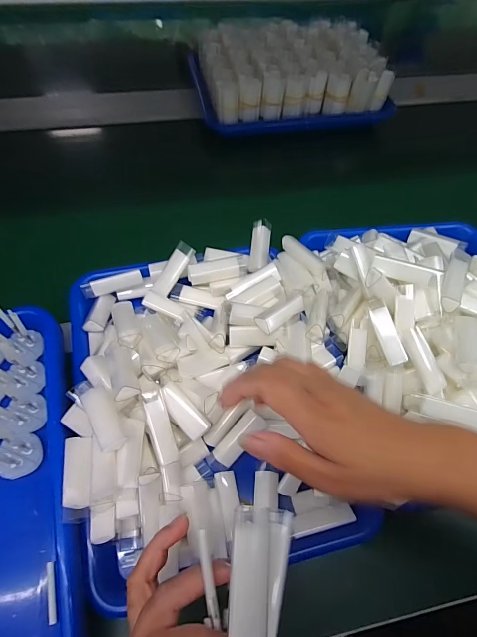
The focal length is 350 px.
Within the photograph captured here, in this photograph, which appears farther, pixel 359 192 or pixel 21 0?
pixel 21 0

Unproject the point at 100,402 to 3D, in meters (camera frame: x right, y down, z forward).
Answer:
(-0.114, 0.073, 0.285)

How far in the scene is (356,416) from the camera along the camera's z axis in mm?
197

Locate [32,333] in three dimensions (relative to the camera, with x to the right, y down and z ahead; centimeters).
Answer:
(-20.4, 1.9, 34.8)

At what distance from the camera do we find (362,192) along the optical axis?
76.7 centimetres

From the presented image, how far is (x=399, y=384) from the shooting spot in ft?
1.030

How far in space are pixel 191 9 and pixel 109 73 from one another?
1.474m

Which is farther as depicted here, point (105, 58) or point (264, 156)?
point (105, 58)

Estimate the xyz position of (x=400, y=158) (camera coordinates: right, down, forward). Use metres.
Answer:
(0.340, -0.324, 0.762)

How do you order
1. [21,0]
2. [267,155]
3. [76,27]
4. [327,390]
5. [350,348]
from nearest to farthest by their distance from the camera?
[327,390] < [350,348] < [267,155] < [21,0] < [76,27]

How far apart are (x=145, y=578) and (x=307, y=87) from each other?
673 millimetres

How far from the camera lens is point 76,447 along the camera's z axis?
0.282 m

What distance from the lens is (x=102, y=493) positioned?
249mm

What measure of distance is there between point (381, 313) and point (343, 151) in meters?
0.502

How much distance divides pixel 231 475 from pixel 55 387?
0.178 metres

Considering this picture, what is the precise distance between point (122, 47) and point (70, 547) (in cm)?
249.5

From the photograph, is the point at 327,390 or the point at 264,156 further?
the point at 264,156

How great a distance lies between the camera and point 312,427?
0.646 ft

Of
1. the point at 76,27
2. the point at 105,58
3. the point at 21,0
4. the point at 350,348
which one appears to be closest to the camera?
the point at 350,348

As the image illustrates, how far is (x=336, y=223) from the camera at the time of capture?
0.793 metres

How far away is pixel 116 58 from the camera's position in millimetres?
2109

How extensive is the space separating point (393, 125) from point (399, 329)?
1.779 feet

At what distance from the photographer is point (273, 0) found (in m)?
0.960
